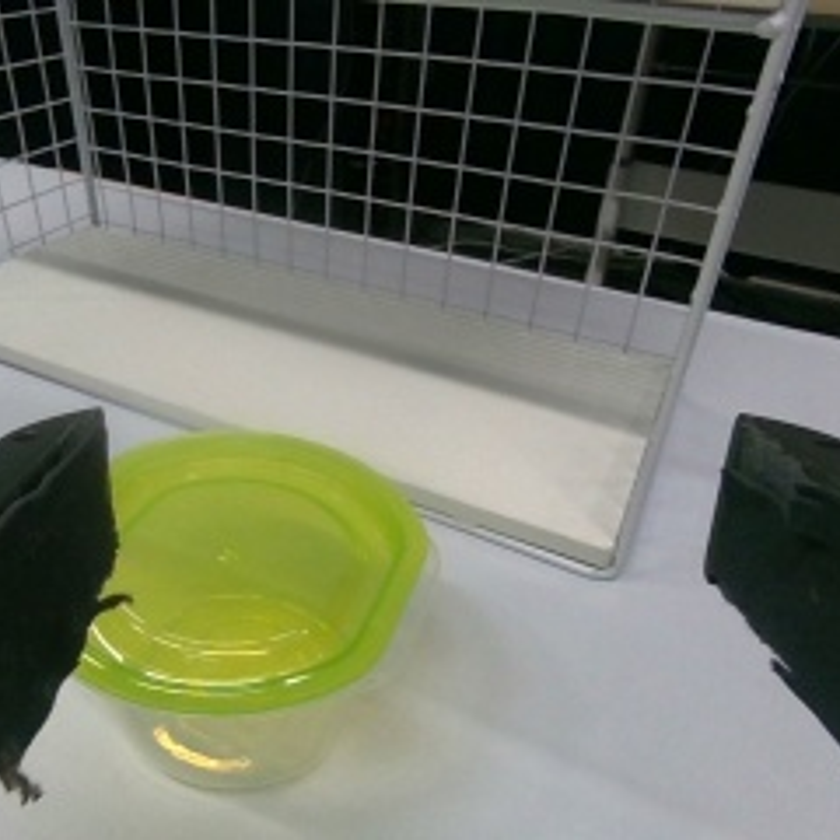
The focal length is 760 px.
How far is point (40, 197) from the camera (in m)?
0.597
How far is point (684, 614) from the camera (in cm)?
27.1
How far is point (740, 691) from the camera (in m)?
0.245
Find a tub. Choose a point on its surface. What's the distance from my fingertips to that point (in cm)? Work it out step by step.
Where the fingertips would meet: pixel (395, 463), depth ≈ 11.2 cm
Tub: pixel (250, 607), depth ≈ 19.3 cm
Ahead = object depth - fingertip depth = 19.3 - 11.2 = 8.1 cm
Right of the fingertips ≈ -3.0 cm
Down from the fingertips ≈ 4.1 cm
Straight-line distance = sqrt(ahead^2 + right^2 + down^2) = sqrt(8.1^2 + (-3.0)^2 + 4.1^2) = 9.6 cm
